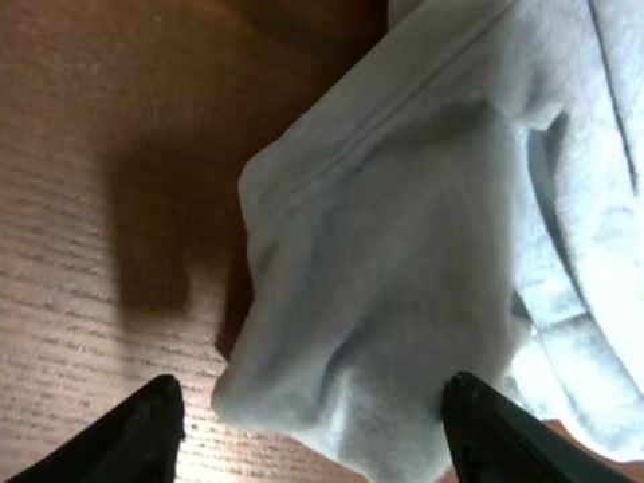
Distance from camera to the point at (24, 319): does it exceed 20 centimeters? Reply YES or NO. NO
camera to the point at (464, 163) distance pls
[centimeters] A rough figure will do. 11 centimeters from the camera.
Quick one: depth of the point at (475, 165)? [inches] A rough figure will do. That's 4 inches.
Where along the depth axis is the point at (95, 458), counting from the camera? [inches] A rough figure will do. 2 inches or so.
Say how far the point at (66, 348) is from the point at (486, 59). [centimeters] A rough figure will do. Around 13 centimeters, point to point.
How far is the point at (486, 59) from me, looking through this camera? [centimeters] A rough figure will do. Looks like 11 centimeters.
